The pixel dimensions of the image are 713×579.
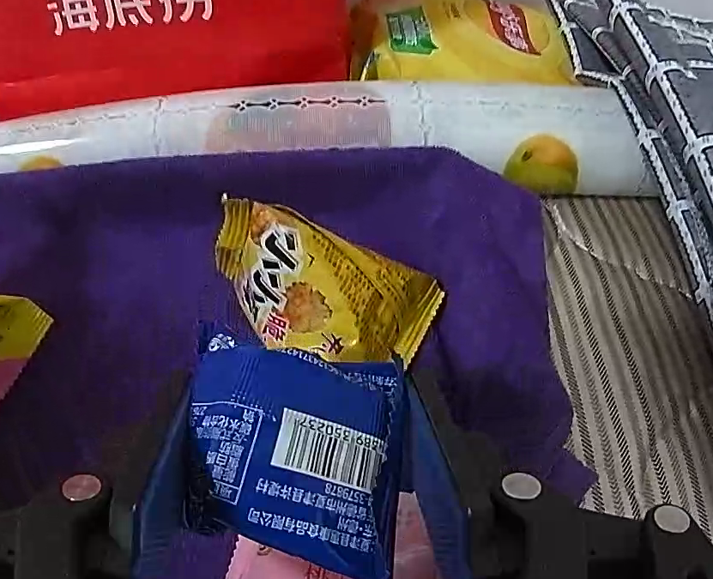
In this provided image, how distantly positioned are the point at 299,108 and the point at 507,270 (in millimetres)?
116

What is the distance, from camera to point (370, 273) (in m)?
0.179

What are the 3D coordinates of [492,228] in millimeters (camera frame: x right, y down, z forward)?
(56, -24, 211)

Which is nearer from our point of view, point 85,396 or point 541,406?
point 541,406

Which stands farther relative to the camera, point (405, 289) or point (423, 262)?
point (423, 262)

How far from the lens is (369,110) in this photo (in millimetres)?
231

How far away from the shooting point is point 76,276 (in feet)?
0.708

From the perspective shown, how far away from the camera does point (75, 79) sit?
9.91 inches

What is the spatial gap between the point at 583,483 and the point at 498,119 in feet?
0.557

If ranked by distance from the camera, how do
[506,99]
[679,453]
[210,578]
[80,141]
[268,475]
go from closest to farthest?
[268,475], [210,578], [679,453], [80,141], [506,99]

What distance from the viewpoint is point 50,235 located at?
0.735ft

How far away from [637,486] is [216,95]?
250 mm

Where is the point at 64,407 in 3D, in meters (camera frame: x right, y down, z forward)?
(-0.111, 0.048, 0.179)

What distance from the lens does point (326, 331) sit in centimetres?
17.3

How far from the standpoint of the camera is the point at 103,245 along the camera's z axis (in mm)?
226

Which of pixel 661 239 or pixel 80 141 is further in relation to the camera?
pixel 661 239

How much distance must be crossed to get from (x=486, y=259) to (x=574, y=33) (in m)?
0.209

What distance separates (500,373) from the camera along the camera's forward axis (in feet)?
0.548

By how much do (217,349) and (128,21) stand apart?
0.208 metres

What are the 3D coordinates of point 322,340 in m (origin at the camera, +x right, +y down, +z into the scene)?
(-0.011, 0.017, 0.174)

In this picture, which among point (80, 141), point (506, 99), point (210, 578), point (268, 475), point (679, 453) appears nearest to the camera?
point (268, 475)

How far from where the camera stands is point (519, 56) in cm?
28.7

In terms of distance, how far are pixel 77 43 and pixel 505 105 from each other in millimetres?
228
